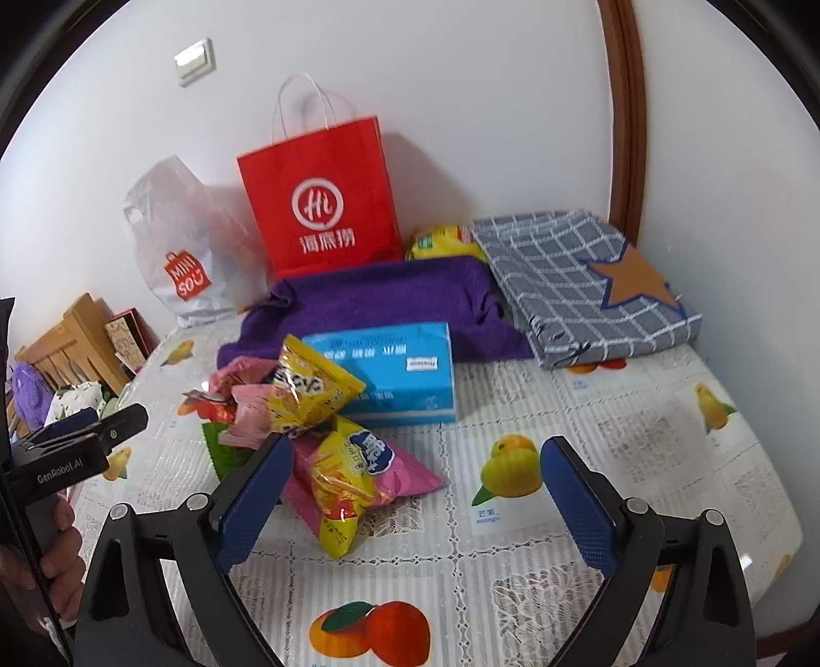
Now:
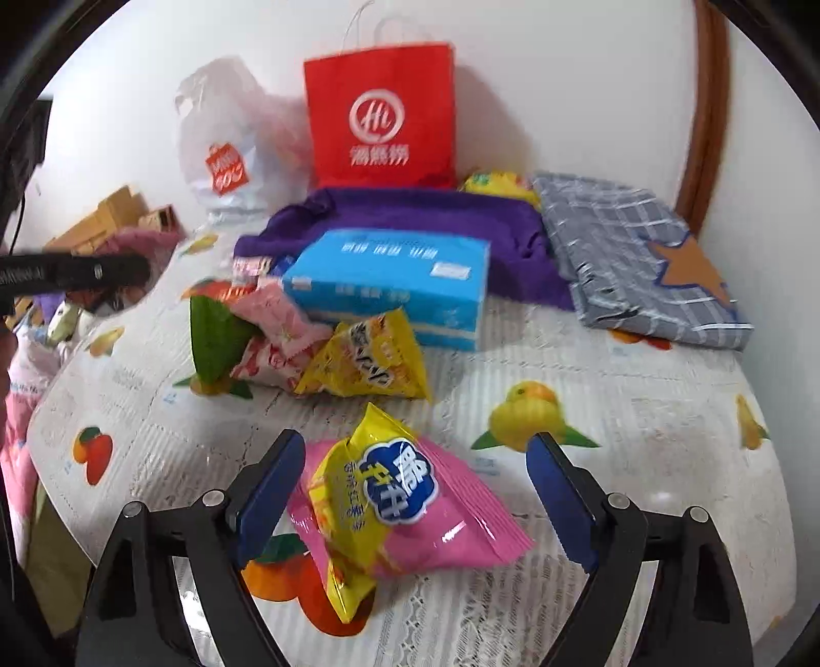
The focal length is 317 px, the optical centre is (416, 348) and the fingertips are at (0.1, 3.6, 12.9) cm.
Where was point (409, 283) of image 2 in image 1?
[390, 383]
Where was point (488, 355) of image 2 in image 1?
[468, 421]
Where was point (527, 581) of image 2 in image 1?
[541, 590]
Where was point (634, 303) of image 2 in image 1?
[585, 340]
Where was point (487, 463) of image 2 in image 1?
[487, 513]
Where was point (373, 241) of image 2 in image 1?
[348, 343]
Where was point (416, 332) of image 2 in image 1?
[403, 418]
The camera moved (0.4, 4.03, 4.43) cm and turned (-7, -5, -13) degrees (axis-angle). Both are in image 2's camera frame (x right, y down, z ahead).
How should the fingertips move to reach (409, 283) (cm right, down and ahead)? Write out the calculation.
In image 1: (390, 383)
Lens distortion: small
Without the rotation = (390, 383) rotated by (7, 5, 13) degrees = (415, 341)
Parallax in y = 341 - 283 = 58 px
Pixels from centre = 341 - 348 = -7 px
Depth = (focal length * move down - pixels from centre * move ahead) / parallax = (317 * 4.03 - (-7) * 4.43) / 58 = (1277.51 - (-31.01)) / 58 = 1308.52 / 58 = 22.6 cm
Right of the camera = (x - centre x) * depth / focal length = (409 - 416) * 22.6 / 317 = -0.5 cm
Down from the camera = (y - centre y) * depth / focal length = (283 - 348) * 22.6 / 317 = -4.6 cm
From the fingertips = (right, down, depth) - fingertips = (-0.5, -4.6, 22.6) - (0.1, 3.6, 12.9) = (-0.6, -8.2, 9.7) cm
Between the fingers? no
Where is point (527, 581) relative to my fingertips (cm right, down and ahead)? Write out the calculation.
In image 1: (541, 590)
Lens distortion: too large to triangulate
Depth by eye: about 13.1 cm
Right of the camera: about 6.1 cm
Down from the camera: about 12.7 cm
From the fingertips = (right, down, depth) - fingertips = (6.1, 12.7, 13.1) - (0.1, 3.6, 12.9) = (6.0, 9.1, 0.2) cm
Between the fingers? no
